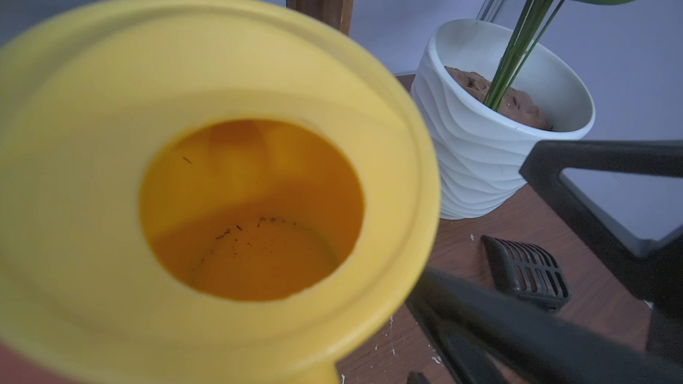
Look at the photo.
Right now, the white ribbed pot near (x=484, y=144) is 0.254 m from the gripper tips.
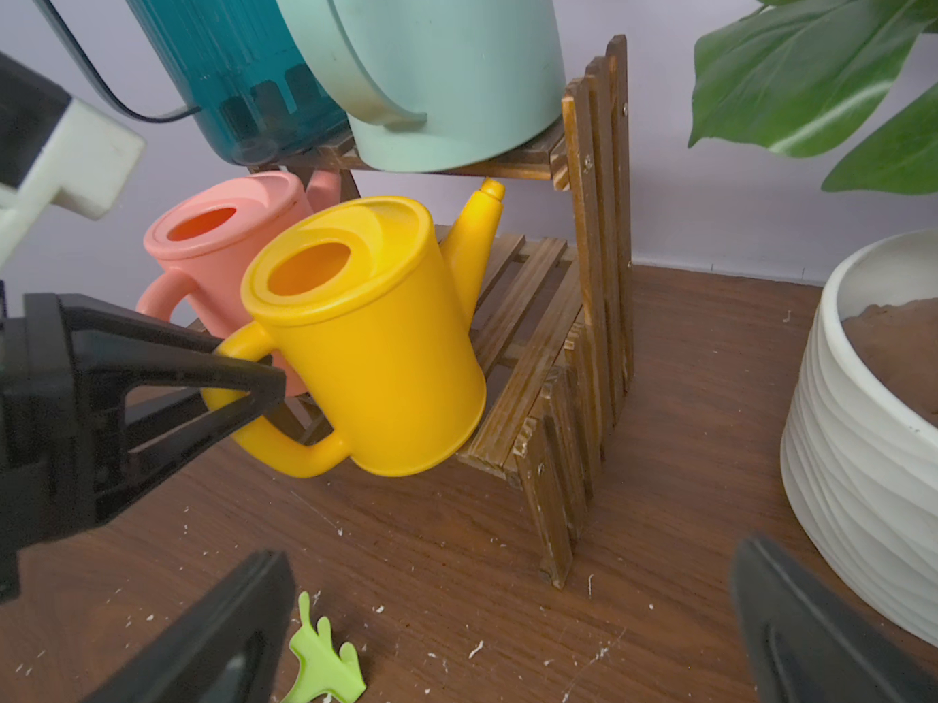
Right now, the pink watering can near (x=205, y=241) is 0.256 m from the gripper tips.
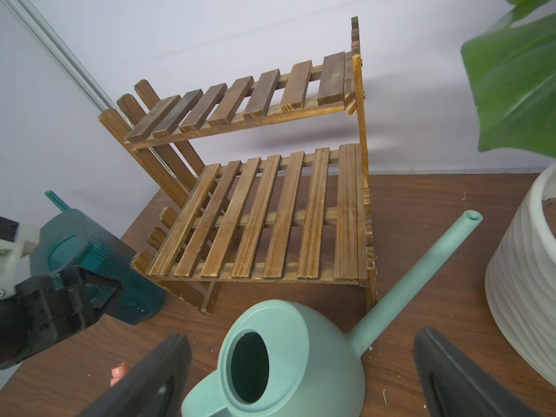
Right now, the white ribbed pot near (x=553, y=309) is 0.244 m from the gripper tips.
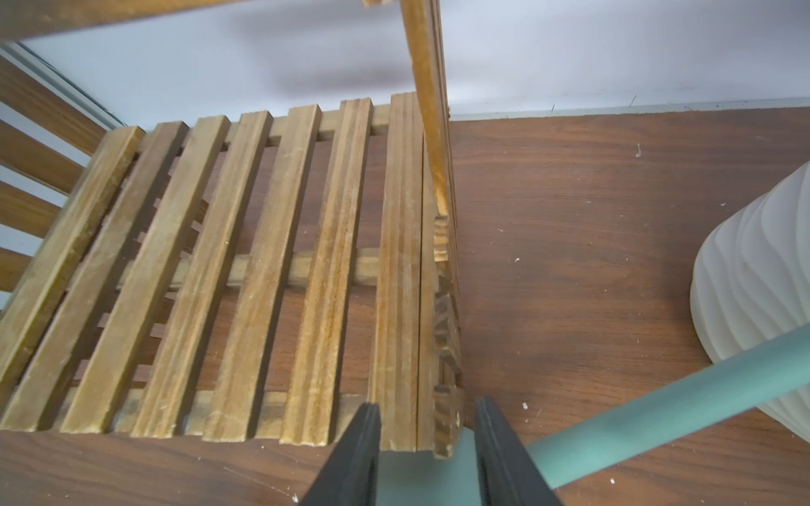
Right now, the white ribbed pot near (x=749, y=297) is 0.246 m from the gripper tips.
